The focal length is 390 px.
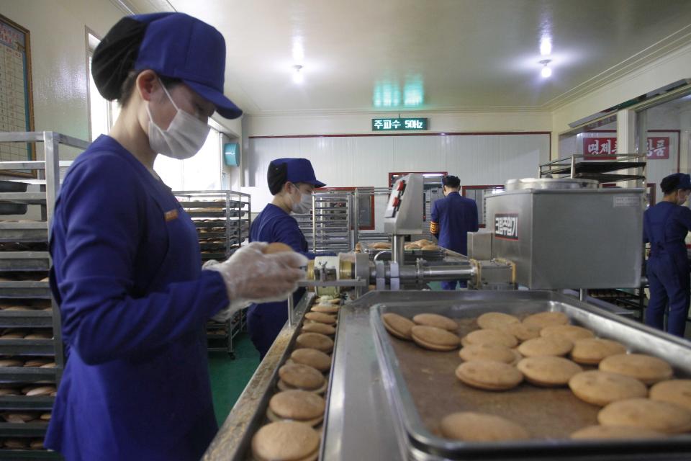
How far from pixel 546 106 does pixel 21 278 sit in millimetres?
8269

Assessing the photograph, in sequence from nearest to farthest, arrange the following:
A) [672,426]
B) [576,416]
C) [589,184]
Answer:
[672,426] → [576,416] → [589,184]

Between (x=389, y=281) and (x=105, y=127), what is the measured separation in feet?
11.4

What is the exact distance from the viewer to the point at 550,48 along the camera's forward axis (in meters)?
4.89

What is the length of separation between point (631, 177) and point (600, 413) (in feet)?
16.3

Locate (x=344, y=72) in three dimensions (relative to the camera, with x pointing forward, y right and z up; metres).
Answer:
(5.59, -0.02, 2.28)

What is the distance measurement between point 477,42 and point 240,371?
4554 mm

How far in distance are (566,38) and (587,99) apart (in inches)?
102

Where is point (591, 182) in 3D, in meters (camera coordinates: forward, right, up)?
(1.57, 1.00, 0.19)

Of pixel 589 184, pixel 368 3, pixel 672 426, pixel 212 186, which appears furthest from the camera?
pixel 212 186

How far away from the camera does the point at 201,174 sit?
6.55 m

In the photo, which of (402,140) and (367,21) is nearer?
(367,21)

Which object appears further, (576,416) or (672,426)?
(576,416)

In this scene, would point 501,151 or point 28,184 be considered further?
point 501,151

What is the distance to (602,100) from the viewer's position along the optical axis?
6340 mm

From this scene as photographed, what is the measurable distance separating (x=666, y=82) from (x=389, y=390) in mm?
6432

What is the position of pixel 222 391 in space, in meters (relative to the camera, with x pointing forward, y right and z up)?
(3.21, -1.03, -1.34)

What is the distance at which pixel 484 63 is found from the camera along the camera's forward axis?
17.5 ft

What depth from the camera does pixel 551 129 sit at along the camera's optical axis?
7.70 metres

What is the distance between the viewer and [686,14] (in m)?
4.11

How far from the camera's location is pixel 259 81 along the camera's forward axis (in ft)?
19.5

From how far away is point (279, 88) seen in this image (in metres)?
6.29

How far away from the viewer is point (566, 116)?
7305 mm
